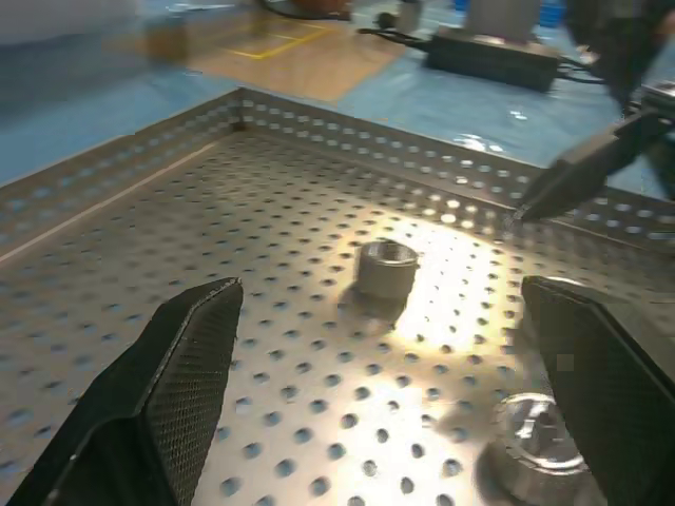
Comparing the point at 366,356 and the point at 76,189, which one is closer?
the point at 366,356

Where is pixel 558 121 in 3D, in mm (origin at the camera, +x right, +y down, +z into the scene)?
(278, -169, 519)

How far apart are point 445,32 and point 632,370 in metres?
0.734

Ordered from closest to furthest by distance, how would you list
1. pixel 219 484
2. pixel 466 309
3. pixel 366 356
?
pixel 219 484, pixel 366 356, pixel 466 309

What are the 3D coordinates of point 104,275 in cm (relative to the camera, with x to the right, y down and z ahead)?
(-13.0, 1.1, 23.1)

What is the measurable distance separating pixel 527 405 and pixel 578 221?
20.6cm

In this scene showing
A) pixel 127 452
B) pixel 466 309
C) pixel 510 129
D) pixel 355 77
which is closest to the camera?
pixel 127 452

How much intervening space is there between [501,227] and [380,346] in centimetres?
15.7

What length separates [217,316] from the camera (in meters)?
0.086

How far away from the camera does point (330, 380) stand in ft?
0.629

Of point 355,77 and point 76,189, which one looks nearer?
point 76,189

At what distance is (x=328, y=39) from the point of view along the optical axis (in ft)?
2.487

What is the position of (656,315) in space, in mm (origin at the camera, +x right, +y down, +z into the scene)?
(193, 37, 250)

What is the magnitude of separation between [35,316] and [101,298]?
3.0cm

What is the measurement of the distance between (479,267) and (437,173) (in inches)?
4.15

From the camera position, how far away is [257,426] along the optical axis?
0.559 feet

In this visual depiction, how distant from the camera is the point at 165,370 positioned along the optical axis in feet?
0.207

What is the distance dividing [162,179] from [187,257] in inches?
3.81

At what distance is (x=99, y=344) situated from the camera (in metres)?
0.195

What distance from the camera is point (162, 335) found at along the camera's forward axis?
70 millimetres

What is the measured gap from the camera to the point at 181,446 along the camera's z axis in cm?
6.7

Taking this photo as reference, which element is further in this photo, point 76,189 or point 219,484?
point 76,189

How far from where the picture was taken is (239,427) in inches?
6.66
